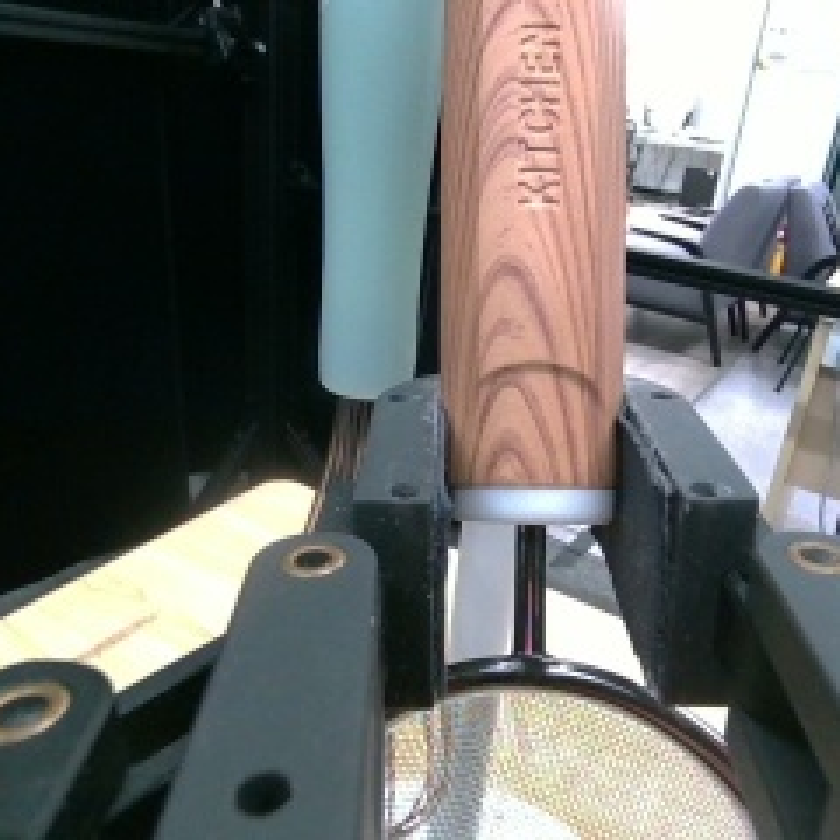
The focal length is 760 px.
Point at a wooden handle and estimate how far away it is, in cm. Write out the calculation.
Pixel: (530, 229)
Endpoints: (442, 244), (624, 244)
Span in the image = 624 − 442 = 182 px
Real span ≈ 2.4 cm
Distance from the camera = focal length × real span / span in the image = 760 × 2.4 / 182 = 10.0 cm
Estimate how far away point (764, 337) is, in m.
3.672
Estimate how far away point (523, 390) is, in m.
0.095
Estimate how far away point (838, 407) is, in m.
1.465
